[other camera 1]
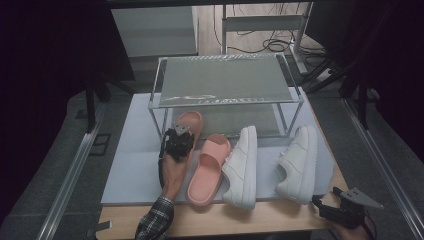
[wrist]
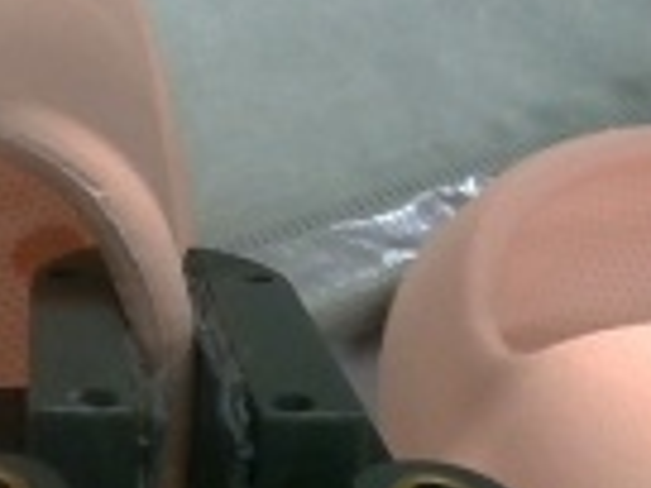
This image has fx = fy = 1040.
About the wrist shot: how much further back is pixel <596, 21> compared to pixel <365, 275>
Looks like 66 millimetres.

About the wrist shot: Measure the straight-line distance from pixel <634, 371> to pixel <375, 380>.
Around 62 millimetres.

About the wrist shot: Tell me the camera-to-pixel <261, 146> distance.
About 212 millimetres.

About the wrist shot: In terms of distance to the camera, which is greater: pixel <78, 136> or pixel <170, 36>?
I'd go with pixel <170, 36>.

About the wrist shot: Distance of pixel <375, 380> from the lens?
Maybe 181 millimetres.

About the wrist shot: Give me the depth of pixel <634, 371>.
About 125 millimetres from the camera.

